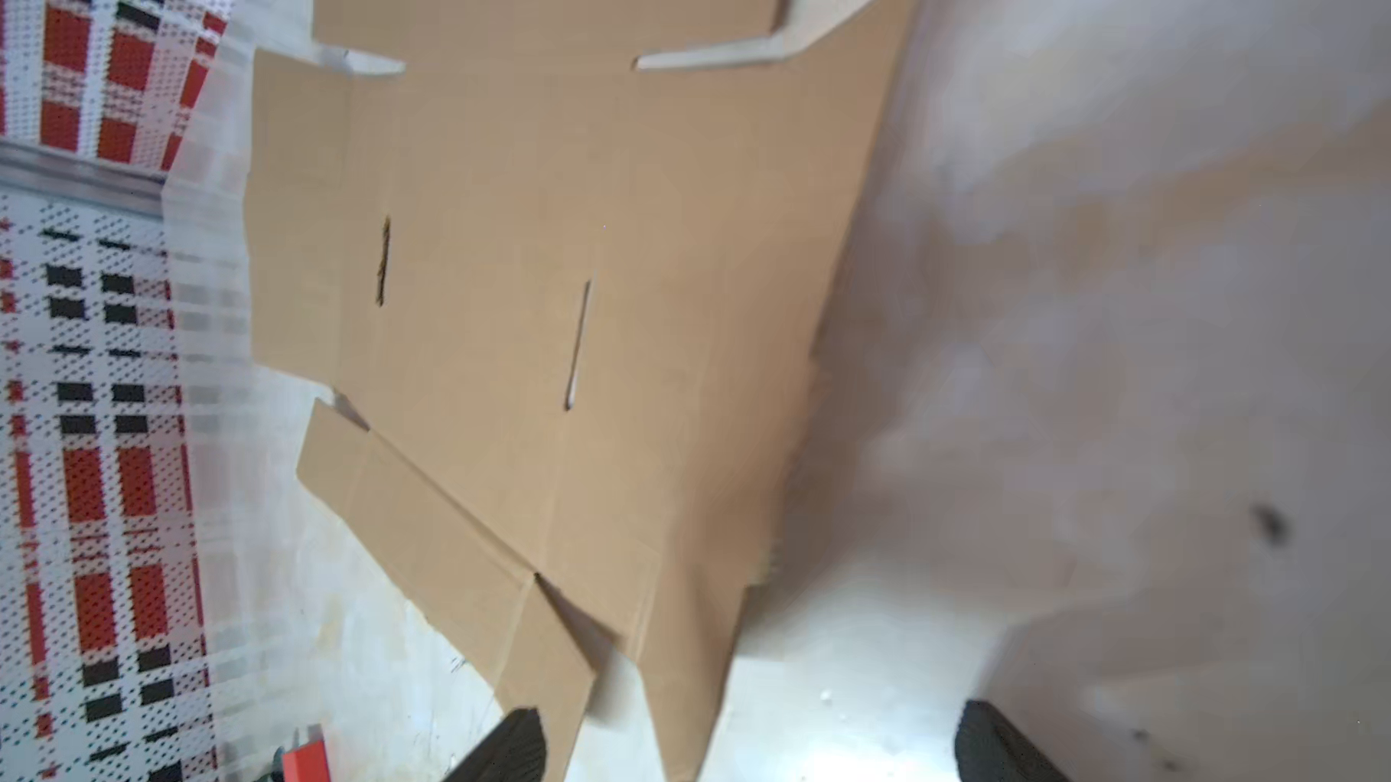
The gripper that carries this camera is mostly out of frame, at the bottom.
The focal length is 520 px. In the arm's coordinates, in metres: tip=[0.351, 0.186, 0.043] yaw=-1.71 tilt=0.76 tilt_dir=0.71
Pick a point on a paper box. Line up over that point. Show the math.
Paper box: at (517, 318)
Going straight down, the gripper lands at: (818, 679)
Gap right in the image ≈ -0.109 m
Gap up in the image ≈ 0.094 m
Image right, in the arm's axes = (cos(yaw), sin(yaw)) = (cos(-1.71), sin(-1.71)) = (-0.139, -0.990)
Image up, in the arm's axes = (-sin(yaw), cos(yaw)) = (0.990, -0.139)
Move = gap right * image right + gap up * image up = -0.109 * (-0.139, -0.990) + 0.094 * (0.990, -0.139) = (0.108, 0.095) m
Goal = tip + move = (0.351, 0.186) + (0.108, 0.095) = (0.459, 0.281) m
Length of the move = sqrt(0.108^2 + 0.095^2) = 0.144 m
Lined up already (within 0.02 m)? 0.144 >= 0.02, so no
